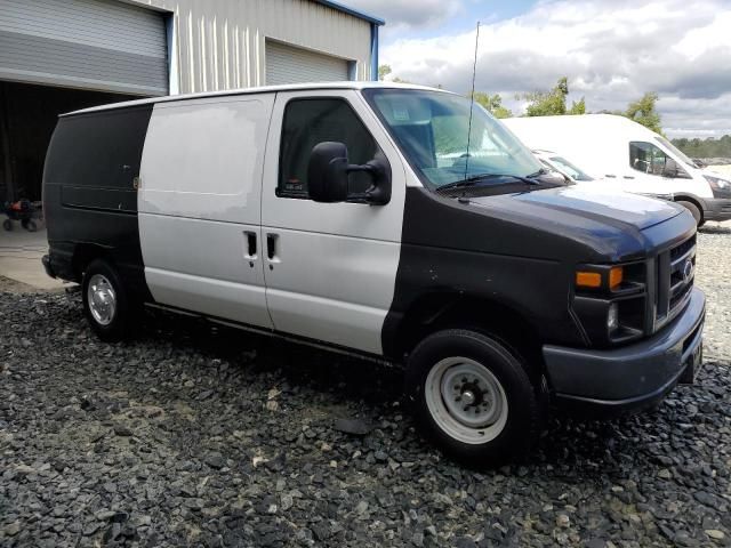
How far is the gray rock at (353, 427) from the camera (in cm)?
373.6
